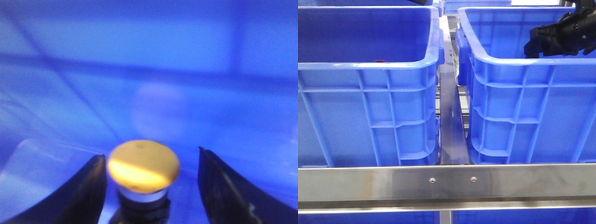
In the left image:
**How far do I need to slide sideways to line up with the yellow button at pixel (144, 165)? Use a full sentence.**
To line the gripper up with the yellow button at pixel (144, 165), it needs to move 0.4 cm to the left.

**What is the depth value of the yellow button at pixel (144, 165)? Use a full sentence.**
The yellow button at pixel (144, 165) appears at a camera distance of 12.1 cm.

